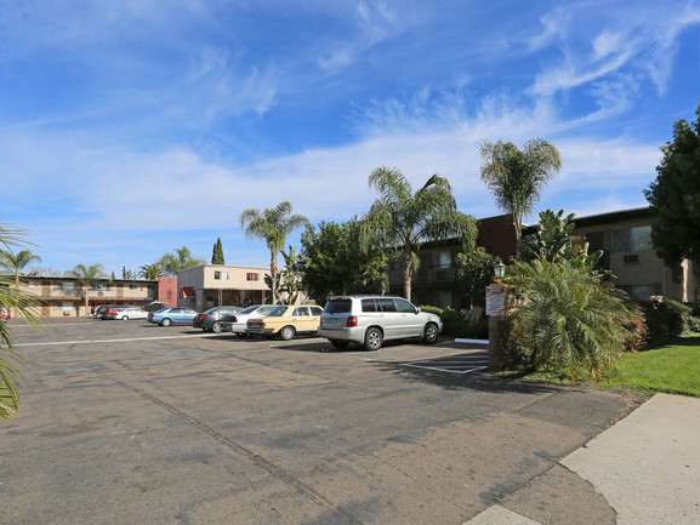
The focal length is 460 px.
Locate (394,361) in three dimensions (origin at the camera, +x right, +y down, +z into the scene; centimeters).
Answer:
(121, 266, 1221)

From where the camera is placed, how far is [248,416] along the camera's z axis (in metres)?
6.64

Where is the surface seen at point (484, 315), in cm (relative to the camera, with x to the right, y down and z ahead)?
(593, 235, 1996)

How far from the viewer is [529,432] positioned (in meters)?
5.72

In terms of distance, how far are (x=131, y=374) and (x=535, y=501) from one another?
9.69m

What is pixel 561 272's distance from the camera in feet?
29.0

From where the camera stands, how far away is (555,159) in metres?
20.4

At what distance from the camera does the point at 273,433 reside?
5781 millimetres

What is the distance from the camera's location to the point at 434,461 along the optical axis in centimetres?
478

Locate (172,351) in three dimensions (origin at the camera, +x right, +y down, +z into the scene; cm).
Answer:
(-613, 307, 1608)

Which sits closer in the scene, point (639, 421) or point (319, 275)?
point (639, 421)

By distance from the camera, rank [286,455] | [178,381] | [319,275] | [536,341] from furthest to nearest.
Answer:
[319,275], [178,381], [536,341], [286,455]

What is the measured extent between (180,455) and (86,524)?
1514mm

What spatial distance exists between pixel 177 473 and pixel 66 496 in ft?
3.01

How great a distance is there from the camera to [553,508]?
148 inches

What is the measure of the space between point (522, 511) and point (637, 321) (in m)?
10.6

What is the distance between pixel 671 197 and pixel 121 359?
17908mm

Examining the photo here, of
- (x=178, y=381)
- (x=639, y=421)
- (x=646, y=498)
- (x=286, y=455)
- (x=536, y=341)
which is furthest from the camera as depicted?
(x=178, y=381)

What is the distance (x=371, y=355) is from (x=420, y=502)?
9.81 m

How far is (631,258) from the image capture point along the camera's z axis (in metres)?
21.8

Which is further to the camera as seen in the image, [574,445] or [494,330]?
[494,330]

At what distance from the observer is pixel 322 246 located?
86.4ft

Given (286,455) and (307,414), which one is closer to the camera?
(286,455)
